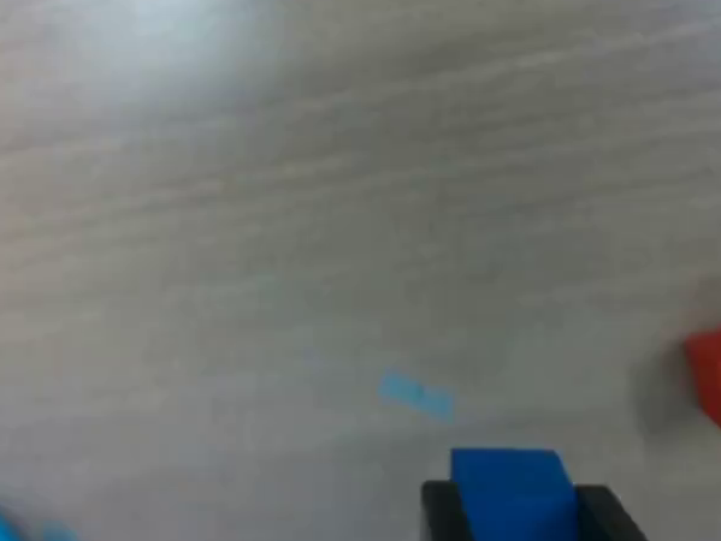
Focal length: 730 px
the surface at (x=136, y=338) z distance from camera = 220 mm
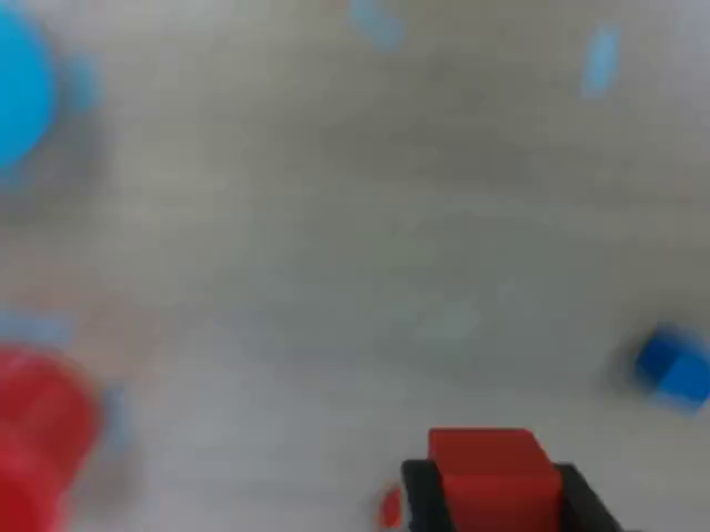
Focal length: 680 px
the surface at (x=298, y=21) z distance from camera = 278 mm
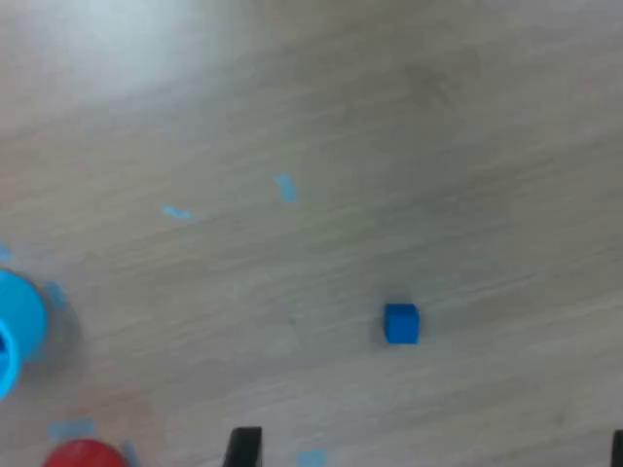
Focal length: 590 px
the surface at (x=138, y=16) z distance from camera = 442 mm
